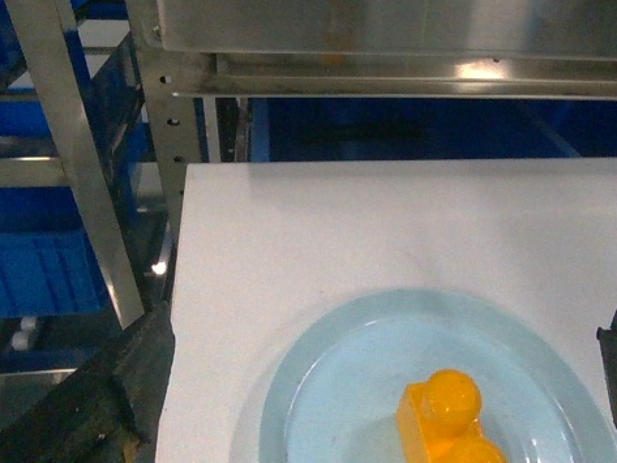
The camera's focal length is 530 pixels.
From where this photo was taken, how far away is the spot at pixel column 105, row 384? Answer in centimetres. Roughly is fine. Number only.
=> 8
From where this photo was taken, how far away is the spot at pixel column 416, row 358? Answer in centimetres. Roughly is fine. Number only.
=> 31
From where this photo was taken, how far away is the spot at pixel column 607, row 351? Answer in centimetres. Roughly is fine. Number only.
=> 10
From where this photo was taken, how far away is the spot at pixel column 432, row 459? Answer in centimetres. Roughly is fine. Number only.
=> 23
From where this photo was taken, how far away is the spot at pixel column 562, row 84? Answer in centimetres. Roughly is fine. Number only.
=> 37
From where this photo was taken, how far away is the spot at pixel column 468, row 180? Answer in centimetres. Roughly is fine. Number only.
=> 43
